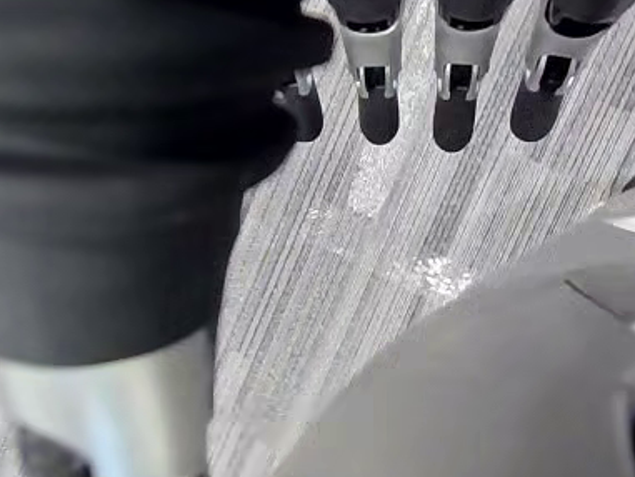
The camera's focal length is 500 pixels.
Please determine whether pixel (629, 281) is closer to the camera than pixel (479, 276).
yes
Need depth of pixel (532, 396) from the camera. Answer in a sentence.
The camera is 10.9 centimeters from pixel (532, 396).
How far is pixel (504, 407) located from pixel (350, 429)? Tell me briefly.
roughly 3.6 centimeters
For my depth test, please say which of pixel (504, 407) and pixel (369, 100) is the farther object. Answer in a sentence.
Pixel (369, 100) is the farther one.
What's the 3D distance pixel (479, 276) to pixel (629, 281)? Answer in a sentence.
I get 41.5 centimeters.
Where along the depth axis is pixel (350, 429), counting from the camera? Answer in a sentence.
The camera is 12.1 centimeters from pixel (350, 429).
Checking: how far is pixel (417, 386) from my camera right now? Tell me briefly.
12.6 centimeters.
